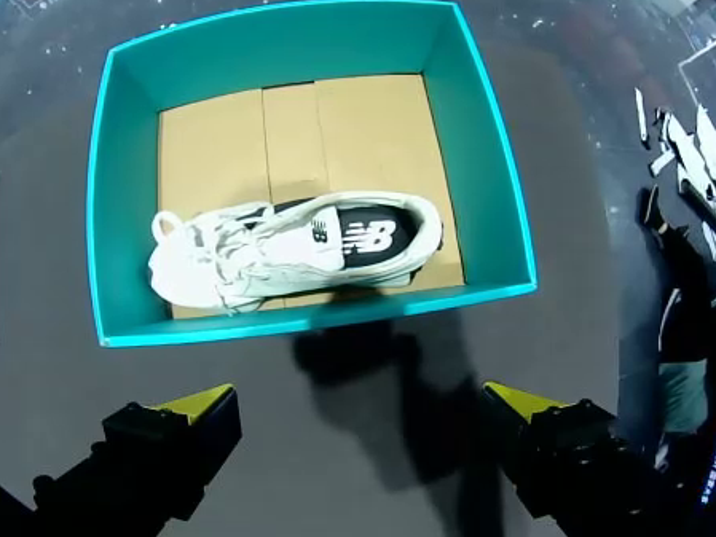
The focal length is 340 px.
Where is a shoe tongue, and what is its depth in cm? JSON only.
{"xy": [311, 244], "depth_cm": 27.1}
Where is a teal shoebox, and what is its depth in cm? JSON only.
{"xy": [300, 42], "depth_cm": 30.3}
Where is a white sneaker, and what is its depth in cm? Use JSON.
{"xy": [244, 254], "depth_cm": 27.7}
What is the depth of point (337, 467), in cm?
36.3
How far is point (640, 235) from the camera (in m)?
1.267
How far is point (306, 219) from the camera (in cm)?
27.5
